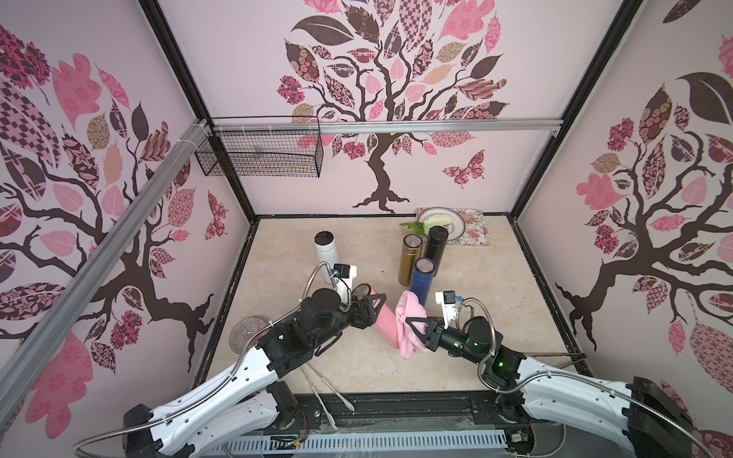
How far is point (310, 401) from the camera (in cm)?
76.4
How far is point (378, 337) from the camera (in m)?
0.89
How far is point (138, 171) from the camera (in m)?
0.67
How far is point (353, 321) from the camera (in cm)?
61.7
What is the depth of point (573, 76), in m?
0.85
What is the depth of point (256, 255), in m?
1.09
